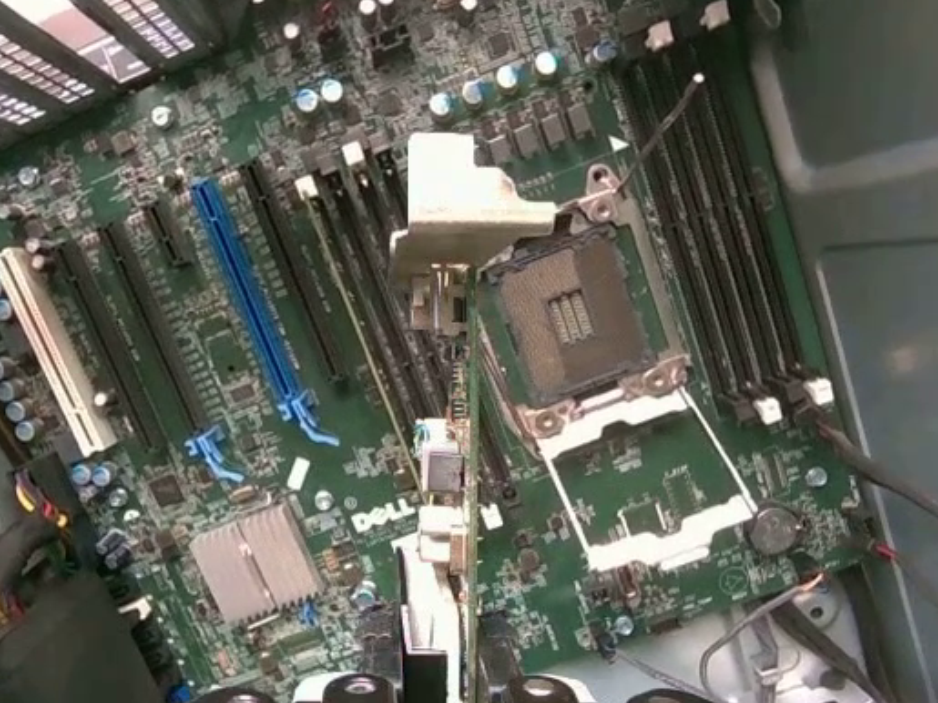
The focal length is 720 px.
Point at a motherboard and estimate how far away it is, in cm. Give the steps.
Pixel: (201, 334)
Opposite edges: (17, 429), (787, 229)
Size in pixels = sqrt((787 - 17)^2 + (429 - 229)^2) = 796 px
True size ≈ 31.9 cm
Distance from the camera = focal length * true size / size in pixels = 720 * 31.9 / 796 = 28.9 cm
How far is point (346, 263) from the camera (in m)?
0.282
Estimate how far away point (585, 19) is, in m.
0.263
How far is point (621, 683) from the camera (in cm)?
33.6
